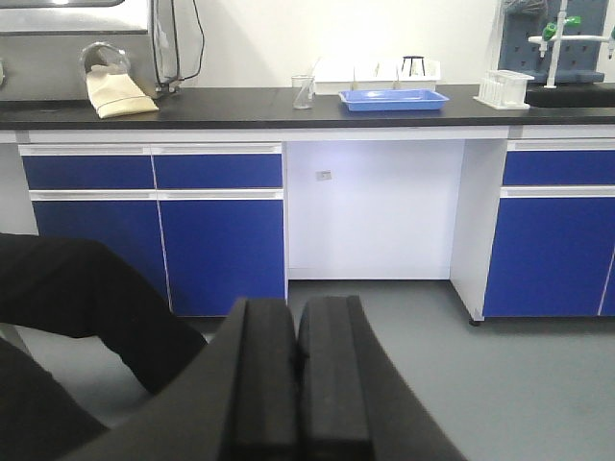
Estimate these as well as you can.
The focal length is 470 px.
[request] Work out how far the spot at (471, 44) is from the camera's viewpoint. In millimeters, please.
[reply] 1955mm
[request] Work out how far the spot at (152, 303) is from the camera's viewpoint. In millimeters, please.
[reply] 1163mm
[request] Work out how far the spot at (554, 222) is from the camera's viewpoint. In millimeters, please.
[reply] 1477mm
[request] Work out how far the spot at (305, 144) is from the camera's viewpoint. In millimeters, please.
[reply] 1761mm
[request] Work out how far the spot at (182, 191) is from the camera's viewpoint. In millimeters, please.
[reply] 1461mm
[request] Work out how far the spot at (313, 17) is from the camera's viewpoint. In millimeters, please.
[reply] 1938mm
